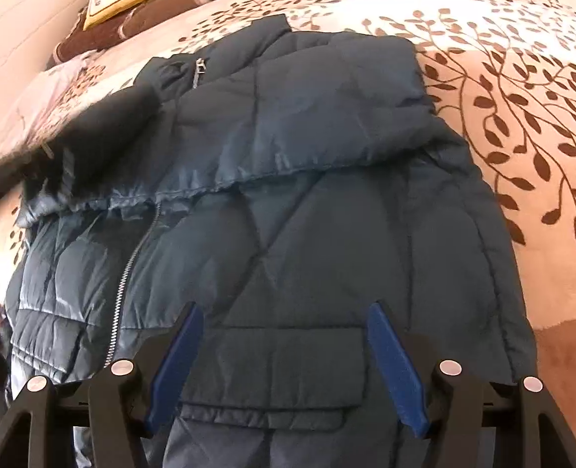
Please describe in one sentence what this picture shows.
A dark padded garment lies partly folded on a patterned cloth, with the two fingers of a gripper visible at the bottom of the view.

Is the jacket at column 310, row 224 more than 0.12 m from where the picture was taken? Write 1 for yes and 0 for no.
1

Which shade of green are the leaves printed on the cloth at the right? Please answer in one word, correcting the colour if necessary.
Brown

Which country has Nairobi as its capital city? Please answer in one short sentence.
Nairobi is the capital city of Kenya.

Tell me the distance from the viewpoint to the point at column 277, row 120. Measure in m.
Around 0.236 m

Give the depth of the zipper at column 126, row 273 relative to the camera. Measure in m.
Around 0.220 m

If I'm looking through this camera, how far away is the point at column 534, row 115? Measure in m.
Around 0.219 m

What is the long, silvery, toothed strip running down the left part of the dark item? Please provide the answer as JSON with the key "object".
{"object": "zipper"}

